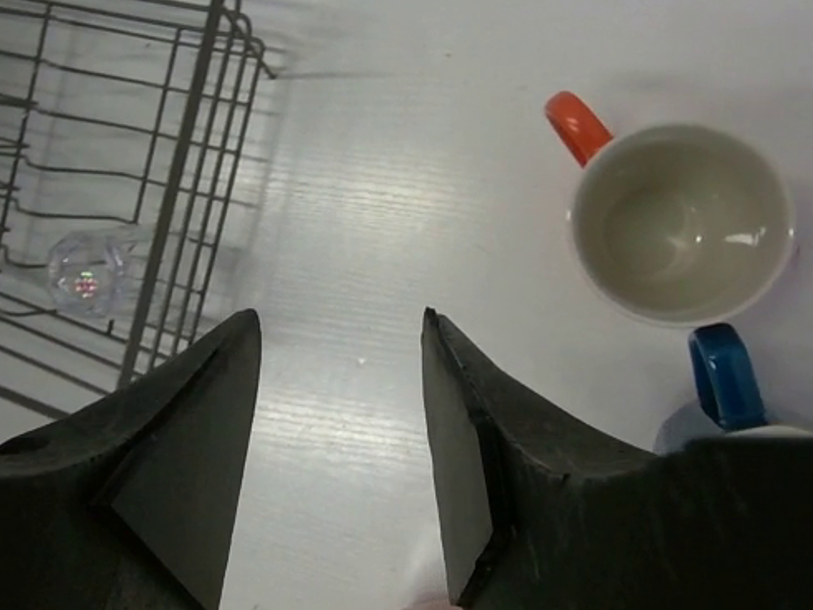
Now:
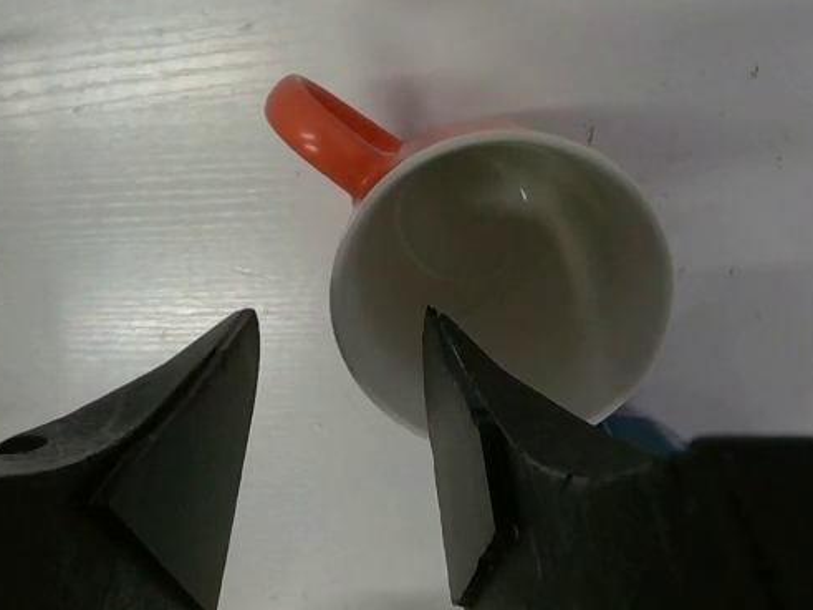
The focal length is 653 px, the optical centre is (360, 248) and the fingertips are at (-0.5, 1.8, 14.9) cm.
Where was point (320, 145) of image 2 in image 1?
[579, 127]
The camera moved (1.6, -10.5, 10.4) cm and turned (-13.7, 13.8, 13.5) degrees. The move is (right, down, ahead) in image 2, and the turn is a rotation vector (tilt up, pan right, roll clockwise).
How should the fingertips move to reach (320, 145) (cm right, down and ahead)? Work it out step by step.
Match in image 1: (579, 127)
Lens distortion: small
Without the rotation = (579, 127) rotated by (13.7, -13.8, -13.5) degrees = (372, -67)
Disparity in y = -67 - 145 = -212 px
Pixels from centre = -67 - 248 = -315 px
Depth = (focal length * move down - pixels from centre * move ahead) / disparity = (653 * (-10.5) - (-315) * 10.4) / (-212) = (-6856.5 - (-3276)) / (-212) = -3580.5 / (-212) = 16.9 cm
Right of the camera = (x - centre x) * depth / focal length = (320 - 360) * 16.9 / 653 = -1.0 cm
Down from the camera = (y - centre y) * depth / focal length = (145 - 248) * 16.9 / 653 = -2.7 cm
From the fingertips = (right, down, depth) - fingertips = (-1.0, -2.7, 16.9) - (-0.5, 1.8, 14.9) = (-0.5, -4.5, 2.0) cm
Between the fingers? no
